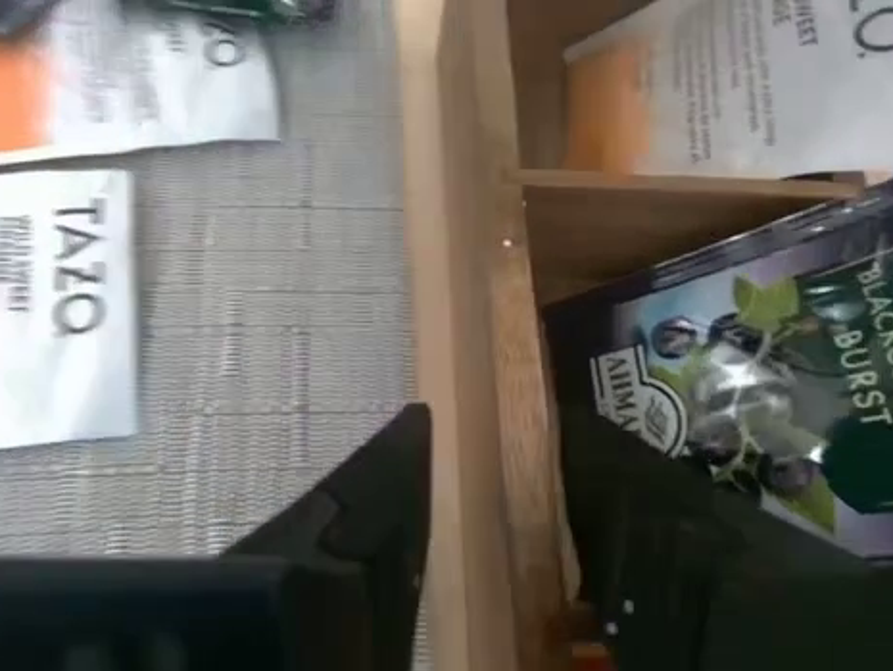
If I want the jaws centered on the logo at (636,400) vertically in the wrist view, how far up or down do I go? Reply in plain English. Roughly 4mm up.
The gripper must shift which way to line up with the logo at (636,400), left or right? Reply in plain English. Easy: right.
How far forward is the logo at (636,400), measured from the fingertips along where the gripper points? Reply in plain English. That'd be 13mm.
